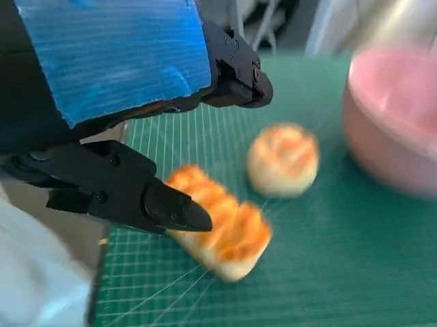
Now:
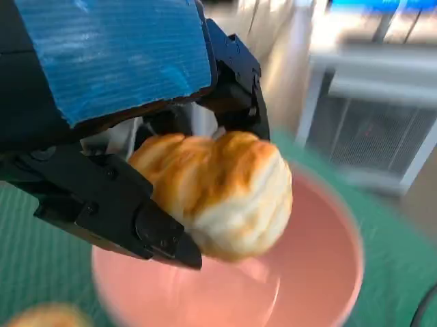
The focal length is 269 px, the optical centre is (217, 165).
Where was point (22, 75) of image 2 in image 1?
on the gripper
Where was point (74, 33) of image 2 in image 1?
on the gripper
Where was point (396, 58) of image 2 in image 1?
out of view
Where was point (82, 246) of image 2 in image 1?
[274, 112]
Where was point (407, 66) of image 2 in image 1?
out of view
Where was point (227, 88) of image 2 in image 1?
on the gripper
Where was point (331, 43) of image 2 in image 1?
out of view
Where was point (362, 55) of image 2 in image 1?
out of view
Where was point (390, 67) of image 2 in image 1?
out of view
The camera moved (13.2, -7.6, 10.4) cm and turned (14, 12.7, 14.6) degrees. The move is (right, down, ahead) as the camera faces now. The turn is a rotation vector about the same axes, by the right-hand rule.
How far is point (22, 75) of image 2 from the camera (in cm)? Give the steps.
Match in image 1: it moves with the camera, so can't triangulate
Depth ≈ 4.7 cm
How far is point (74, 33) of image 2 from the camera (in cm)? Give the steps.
Match in image 1: it moves with the camera, so can't triangulate
Depth ≈ 5.1 cm
